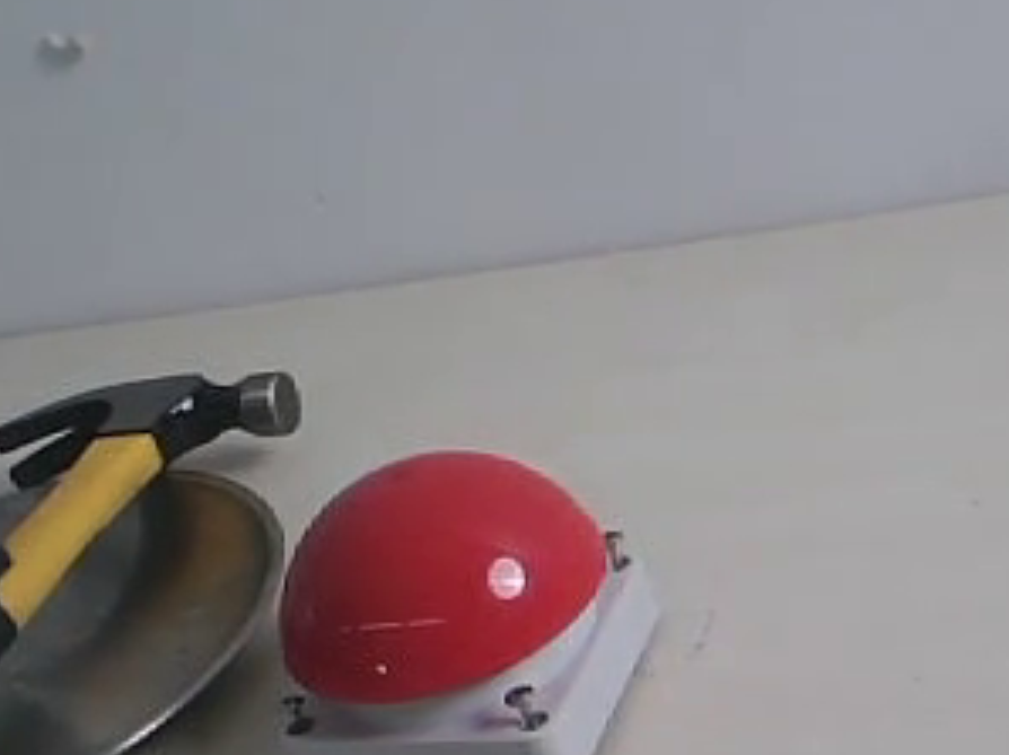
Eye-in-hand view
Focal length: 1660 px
need width of the red button
I need it in meters.
Answer:
0.090
